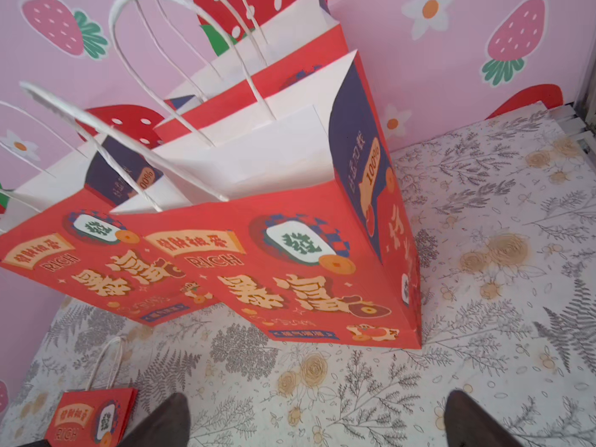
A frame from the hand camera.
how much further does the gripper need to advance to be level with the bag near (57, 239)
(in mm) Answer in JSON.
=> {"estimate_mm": 250}
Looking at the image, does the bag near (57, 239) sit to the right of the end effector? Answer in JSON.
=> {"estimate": false}
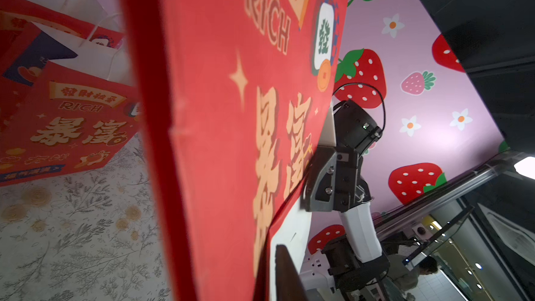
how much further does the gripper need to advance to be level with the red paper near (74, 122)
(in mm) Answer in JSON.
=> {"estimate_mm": 254}
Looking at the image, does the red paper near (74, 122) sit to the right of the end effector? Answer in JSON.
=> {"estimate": false}
